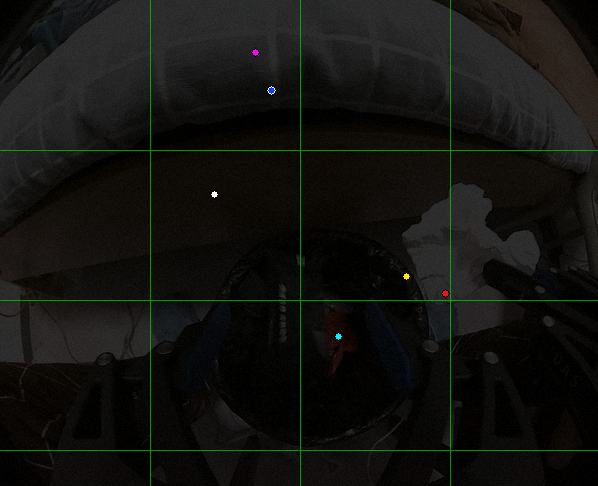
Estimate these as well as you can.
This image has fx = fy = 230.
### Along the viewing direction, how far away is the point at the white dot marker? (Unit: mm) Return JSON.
{"value_mm": 182}

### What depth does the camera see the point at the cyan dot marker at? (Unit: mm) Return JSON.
{"value_mm": 421}

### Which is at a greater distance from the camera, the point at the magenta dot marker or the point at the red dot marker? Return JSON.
{"value": "point at the red dot marker"}

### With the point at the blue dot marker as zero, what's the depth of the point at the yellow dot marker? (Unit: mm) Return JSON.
{"value_mm": 188}

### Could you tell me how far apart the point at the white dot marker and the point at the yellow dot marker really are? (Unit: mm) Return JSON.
{"value_mm": 245}

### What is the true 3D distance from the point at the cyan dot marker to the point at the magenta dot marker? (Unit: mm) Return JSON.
{"value_mm": 447}

